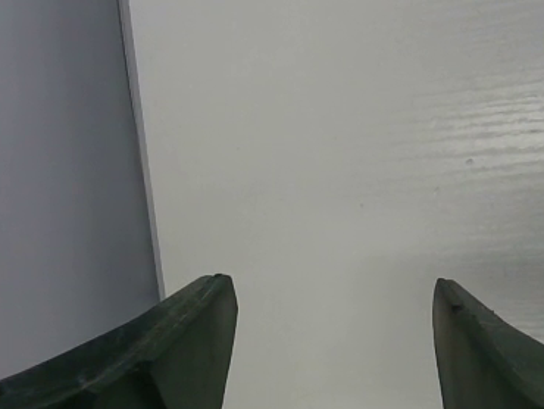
Need the closer of point [506, 197] and point [266, 317] to the camera.
=> point [506, 197]
Does point [397, 399] or point [231, 180] sit farther from the camera?
=> point [231, 180]
I need the actual distance from point [397, 399] to point [231, 180], not the on-screen one. Give it in centimeters. Just the number.
=> 15.1
At what distance from the camera does point [262, 361] appear in centimeters? Just the number.
=> 33.1
Is point [247, 225] more distant from the camera than 20 centimeters? Yes or no?
=> yes
What's the 3D distance point [247, 225] to point [418, 364] in centimeters? Just the number.
=> 12.1
How far is point [418, 364] from me, looking through this camera in centimeters? Just the number.
=> 27.9
Between point [266, 317] and point [506, 197], how far is it in centimeters? Just the number.
=> 14.9
